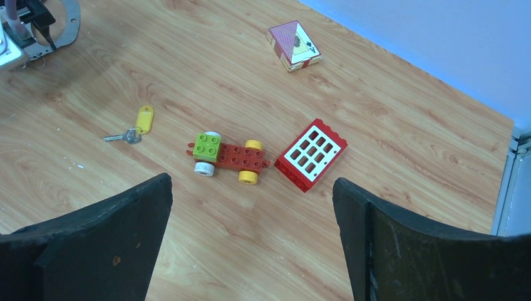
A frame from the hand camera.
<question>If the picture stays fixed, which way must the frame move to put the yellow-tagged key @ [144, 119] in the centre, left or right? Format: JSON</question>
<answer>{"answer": "left"}</answer>
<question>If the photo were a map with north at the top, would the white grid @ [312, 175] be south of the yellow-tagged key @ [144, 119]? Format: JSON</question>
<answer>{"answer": "yes"}</answer>
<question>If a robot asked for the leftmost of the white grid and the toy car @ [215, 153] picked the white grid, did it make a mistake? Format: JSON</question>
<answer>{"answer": "yes"}</answer>
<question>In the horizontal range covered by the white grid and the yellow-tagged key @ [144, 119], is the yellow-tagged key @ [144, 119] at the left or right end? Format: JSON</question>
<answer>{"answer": "left"}</answer>
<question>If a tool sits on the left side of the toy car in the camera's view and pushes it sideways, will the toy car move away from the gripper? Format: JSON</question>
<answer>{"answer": "no"}</answer>
